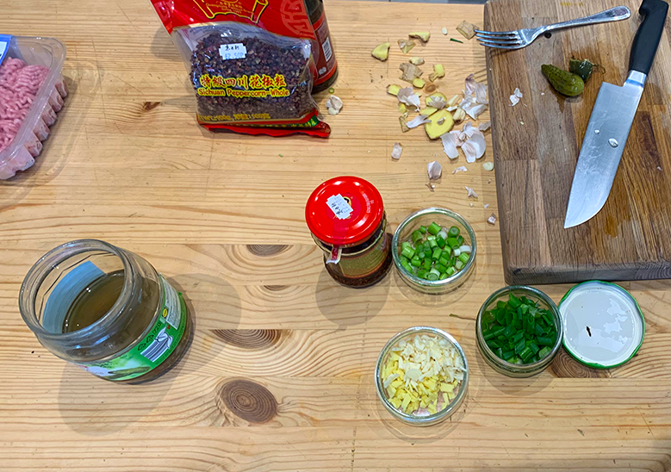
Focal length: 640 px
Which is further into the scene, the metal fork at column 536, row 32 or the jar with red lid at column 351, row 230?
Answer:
metal fork
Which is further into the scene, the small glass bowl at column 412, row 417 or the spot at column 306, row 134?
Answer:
spot at column 306, row 134
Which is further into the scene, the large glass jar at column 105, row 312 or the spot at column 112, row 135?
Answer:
spot at column 112, row 135
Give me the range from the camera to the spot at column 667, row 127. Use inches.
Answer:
25.3
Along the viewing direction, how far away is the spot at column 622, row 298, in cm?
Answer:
60.6
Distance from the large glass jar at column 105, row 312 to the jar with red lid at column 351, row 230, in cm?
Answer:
22.8
